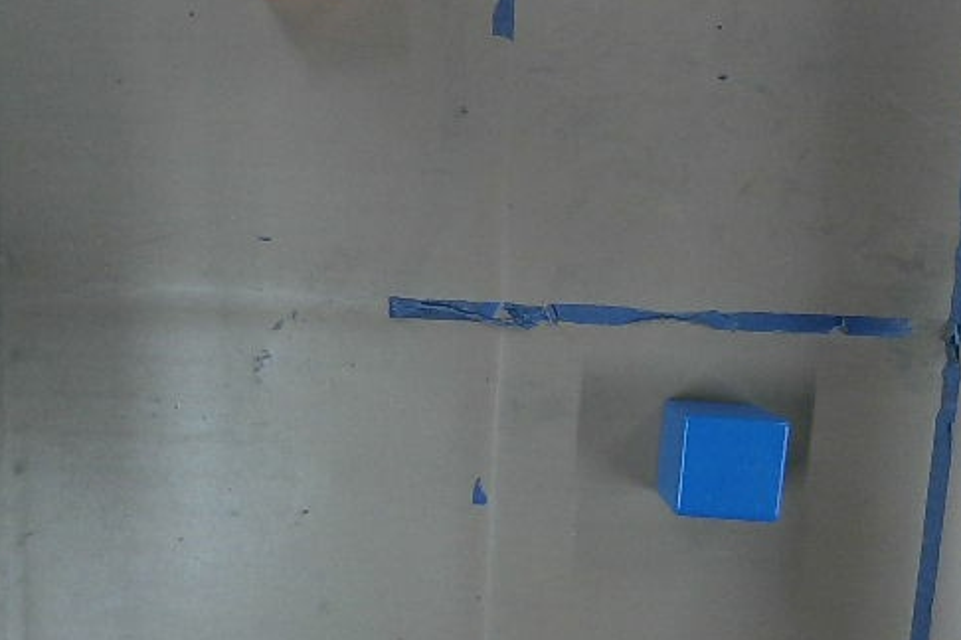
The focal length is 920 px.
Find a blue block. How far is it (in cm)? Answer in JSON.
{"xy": [720, 457], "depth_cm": 42.8}
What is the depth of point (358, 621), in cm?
49.4
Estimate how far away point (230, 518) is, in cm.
48.7
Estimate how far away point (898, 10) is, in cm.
44.9
